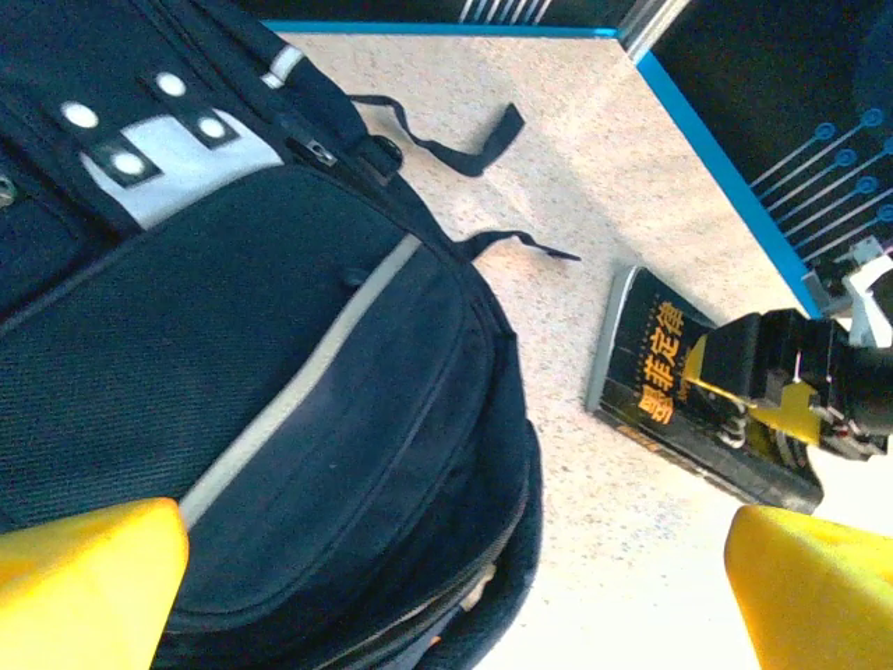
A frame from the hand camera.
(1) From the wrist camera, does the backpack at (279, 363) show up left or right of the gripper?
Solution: left
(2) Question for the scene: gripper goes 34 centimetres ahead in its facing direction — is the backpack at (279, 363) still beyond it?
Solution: No.
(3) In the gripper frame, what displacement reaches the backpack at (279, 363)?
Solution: Left 8.3 centimetres, down 5.6 centimetres and forward 15.3 centimetres.
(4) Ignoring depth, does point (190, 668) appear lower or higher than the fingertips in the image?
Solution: Lower.
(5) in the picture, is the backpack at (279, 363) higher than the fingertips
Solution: Yes.
